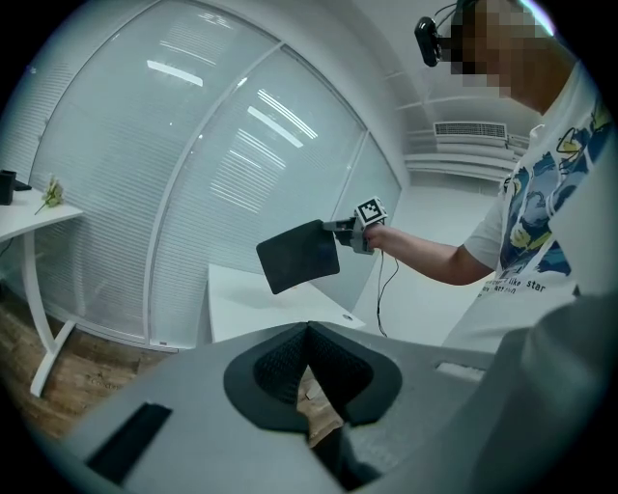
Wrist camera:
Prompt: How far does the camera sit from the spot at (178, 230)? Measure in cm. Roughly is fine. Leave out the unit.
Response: 64

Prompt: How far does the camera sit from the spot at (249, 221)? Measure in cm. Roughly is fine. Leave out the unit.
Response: 87

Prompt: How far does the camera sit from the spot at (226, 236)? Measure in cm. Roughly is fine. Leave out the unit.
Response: 81

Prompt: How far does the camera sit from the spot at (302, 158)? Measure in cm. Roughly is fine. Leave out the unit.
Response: 96

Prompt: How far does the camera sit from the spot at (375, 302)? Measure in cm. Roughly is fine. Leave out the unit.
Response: 183

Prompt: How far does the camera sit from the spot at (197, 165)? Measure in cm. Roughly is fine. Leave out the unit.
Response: 61

